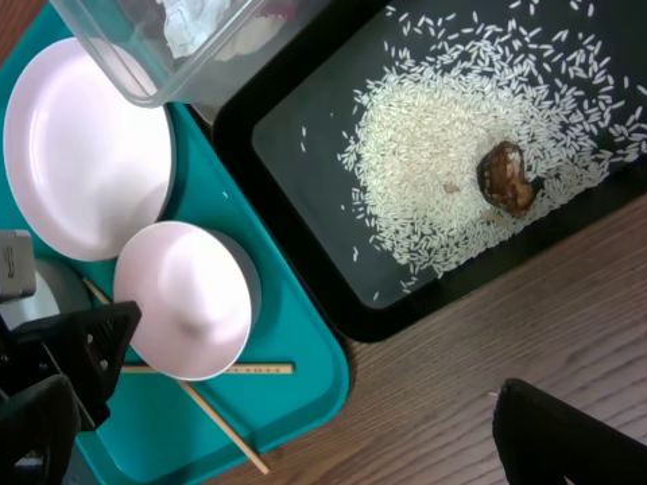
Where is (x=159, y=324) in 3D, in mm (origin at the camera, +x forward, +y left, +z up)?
(356, 138, -68)

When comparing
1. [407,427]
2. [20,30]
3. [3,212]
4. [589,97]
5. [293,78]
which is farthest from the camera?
[3,212]

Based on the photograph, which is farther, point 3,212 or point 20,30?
point 3,212

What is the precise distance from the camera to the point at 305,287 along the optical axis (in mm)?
317

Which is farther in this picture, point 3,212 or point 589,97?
point 3,212

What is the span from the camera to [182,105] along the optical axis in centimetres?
32.6

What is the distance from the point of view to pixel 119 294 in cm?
34.4

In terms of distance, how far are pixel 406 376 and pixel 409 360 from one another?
0.013 m

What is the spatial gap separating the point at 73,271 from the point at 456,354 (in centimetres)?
34.3

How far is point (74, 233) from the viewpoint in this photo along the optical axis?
382 mm

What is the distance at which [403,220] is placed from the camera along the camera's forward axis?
30.3 centimetres

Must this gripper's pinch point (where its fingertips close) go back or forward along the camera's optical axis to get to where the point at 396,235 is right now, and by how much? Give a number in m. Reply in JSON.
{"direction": "forward", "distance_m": 0.212}

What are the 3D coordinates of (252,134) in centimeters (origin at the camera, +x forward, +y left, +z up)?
(32.3, 5.3, 8.1)

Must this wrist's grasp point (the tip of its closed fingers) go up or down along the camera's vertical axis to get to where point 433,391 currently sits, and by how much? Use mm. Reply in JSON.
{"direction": "down", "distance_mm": 72}

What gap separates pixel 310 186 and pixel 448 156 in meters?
0.095

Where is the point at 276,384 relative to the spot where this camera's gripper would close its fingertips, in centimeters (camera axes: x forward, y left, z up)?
(25.8, 2.9, -8.1)

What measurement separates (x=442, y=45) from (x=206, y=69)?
0.148m

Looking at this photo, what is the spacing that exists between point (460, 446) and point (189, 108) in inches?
12.67

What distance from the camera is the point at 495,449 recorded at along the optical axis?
31.4cm

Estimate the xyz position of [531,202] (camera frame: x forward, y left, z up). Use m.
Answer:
(0.275, -0.125, 0.024)

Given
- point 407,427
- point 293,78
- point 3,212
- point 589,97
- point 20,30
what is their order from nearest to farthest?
point 589,97
point 293,78
point 407,427
point 20,30
point 3,212

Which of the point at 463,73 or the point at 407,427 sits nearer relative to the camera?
the point at 463,73

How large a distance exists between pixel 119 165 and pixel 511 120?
0.301 metres

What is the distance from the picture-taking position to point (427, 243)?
301mm

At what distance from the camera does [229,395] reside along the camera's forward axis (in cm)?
36.8

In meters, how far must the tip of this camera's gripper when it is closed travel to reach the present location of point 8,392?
0.213

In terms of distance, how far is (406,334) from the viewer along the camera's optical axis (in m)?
0.318
